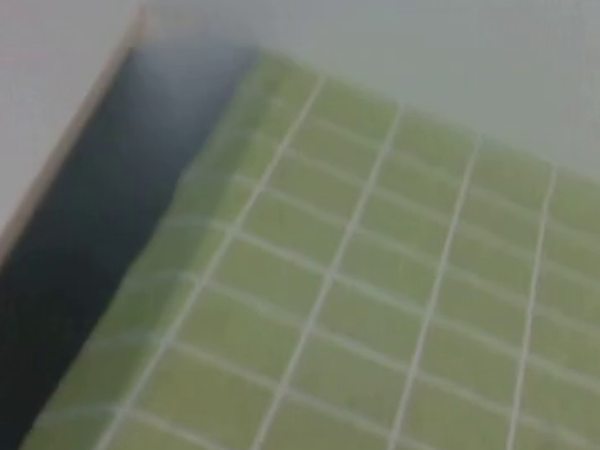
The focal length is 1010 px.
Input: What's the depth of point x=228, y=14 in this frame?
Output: Maybe 613mm.
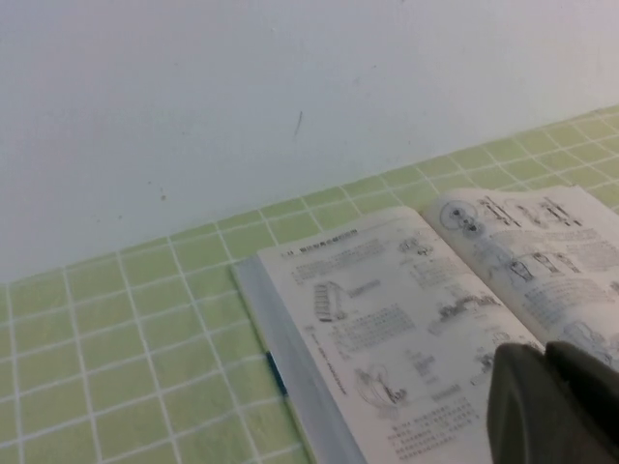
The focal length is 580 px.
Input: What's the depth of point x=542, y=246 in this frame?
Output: Maybe 580mm.
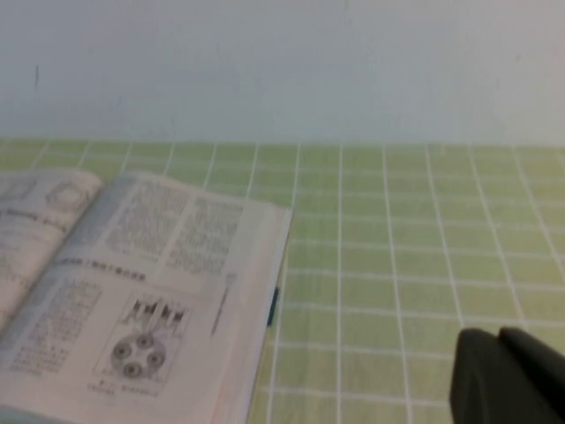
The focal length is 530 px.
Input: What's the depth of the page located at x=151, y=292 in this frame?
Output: Maybe 431mm.
